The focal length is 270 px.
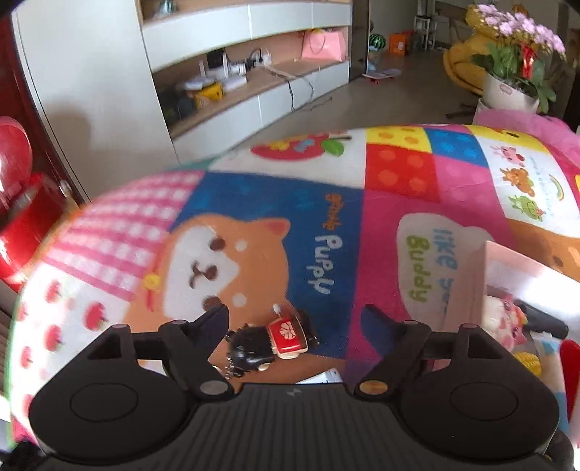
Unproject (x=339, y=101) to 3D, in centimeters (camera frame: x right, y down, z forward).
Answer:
(31.8, -100.2, 169.6)

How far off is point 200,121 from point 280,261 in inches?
43.75

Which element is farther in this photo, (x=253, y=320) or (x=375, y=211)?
(x=375, y=211)

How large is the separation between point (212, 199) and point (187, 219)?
0.038 meters

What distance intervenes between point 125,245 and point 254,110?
1.278 meters

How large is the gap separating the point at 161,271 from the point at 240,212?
10.4cm

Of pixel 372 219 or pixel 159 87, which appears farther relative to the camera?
pixel 159 87

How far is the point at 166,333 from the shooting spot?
82 millimetres

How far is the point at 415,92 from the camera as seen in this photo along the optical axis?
1894mm

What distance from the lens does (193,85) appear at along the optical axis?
107.8cm

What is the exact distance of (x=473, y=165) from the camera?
0.321m

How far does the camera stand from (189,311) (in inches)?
8.49

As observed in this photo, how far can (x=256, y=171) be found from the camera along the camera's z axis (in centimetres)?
32.4

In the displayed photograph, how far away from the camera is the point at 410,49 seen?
3158 millimetres

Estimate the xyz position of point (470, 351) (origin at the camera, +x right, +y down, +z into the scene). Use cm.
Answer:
(6.0, 3.6, 7.2)

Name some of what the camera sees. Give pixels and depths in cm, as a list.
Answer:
- pink box (514, 275): 16.0 cm

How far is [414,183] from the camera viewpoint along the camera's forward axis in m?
0.303
